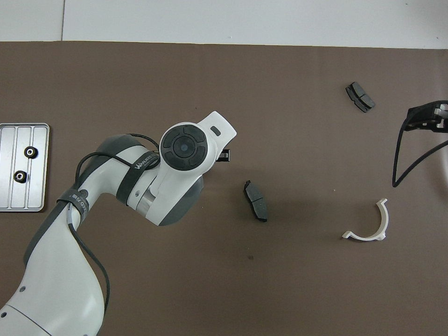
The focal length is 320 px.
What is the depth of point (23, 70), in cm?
92.2
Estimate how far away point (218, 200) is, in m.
0.872
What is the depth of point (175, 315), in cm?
82.6
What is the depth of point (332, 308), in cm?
83.2
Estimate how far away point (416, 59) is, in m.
0.927
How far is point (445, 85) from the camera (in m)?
0.924
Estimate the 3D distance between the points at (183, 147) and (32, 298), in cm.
27.2
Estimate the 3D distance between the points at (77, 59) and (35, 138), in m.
0.257
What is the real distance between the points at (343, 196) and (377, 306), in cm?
29.5
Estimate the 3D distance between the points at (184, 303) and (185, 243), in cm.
15.1
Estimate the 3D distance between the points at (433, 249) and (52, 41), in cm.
120.4
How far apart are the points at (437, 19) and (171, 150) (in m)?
0.989
